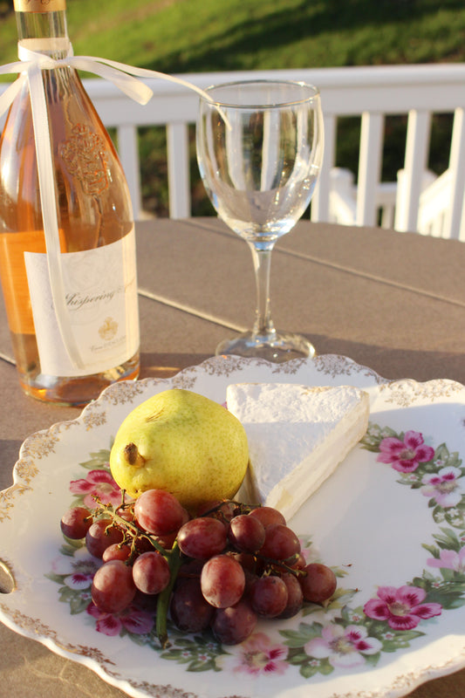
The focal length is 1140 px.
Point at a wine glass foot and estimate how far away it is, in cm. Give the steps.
Pixel: (268, 346)
Edges: (217, 345), (314, 348)
Apparent size = √((314 - 217)² + (348 - 345)²) = 97 px
True size ≈ 6.7 cm
Depth = focal length · true size / apparent size = 1140 · 6.7 / 97 = 78.7 cm
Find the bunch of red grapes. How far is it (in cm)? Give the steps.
Pixel: (197, 563)
Edges: (61, 529), (333, 589)
Apparent size = √((333 - 61)² + (589 - 529)²) = 279 px
True size ≈ 13.1 cm
Depth = focal length · true size / apparent size = 1140 · 13.1 / 279 = 53.5 cm
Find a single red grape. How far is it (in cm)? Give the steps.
Pixel: (222, 581)
Edges: (221, 555), (223, 607)
Apparent size = √((223 - 221)² + (607 - 555)²) = 52 px
True size ≈ 2.4 cm
Depth = focal length · true size / apparent size = 1140 · 2.4 / 52 = 52.6 cm
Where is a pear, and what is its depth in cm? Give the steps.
Pixel: (180, 449)
Edges: (113, 442), (248, 455)
Apparent size = √((248 - 113)² + (455 - 442)²) = 136 px
True size ≈ 7.1 cm
Depth = focal length · true size / apparent size = 1140 · 7.1 / 136 = 59.5 cm
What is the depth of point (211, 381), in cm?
72.0
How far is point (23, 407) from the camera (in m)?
0.72
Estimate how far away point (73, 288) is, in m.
0.68
